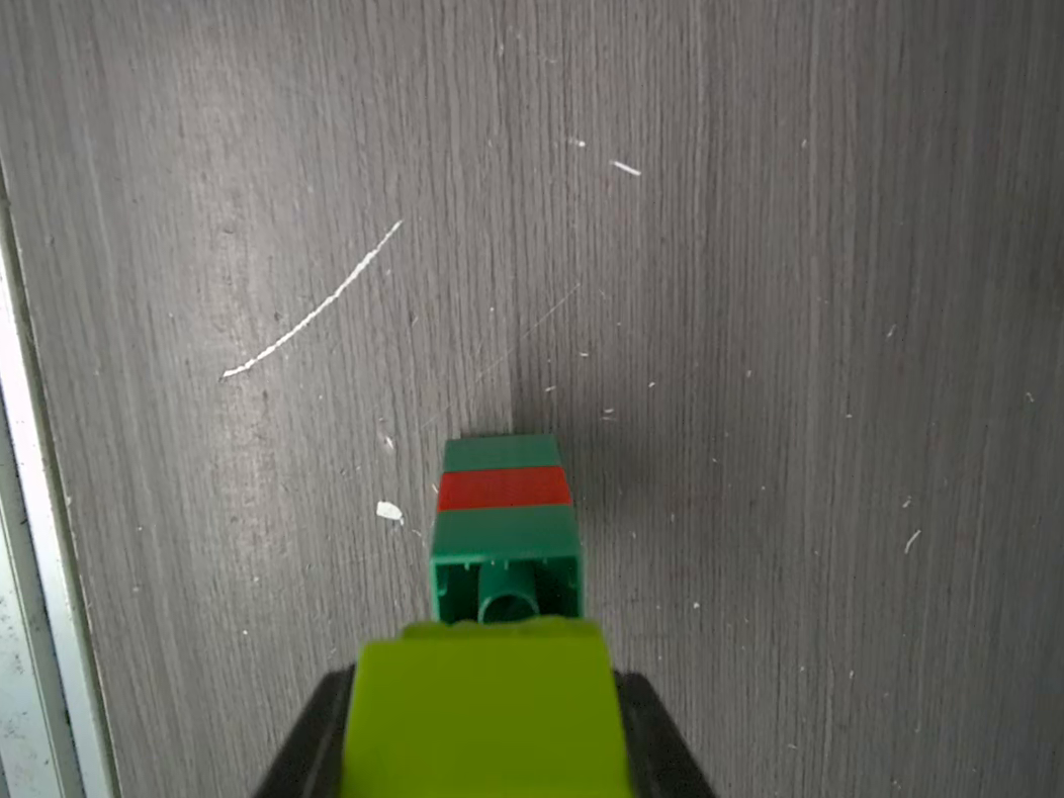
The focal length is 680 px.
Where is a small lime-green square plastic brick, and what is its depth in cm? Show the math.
Location: (483, 771)
Endpoints: (342, 769), (627, 769)
Size in the image = 627 - 342 = 285 px
True size ~ 3.3 cm
Depth = focal length * true size / size in the image = 680 * 3.3 / 285 = 7.9 cm
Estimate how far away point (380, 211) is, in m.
0.222
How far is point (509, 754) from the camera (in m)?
0.078
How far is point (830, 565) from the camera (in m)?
0.252
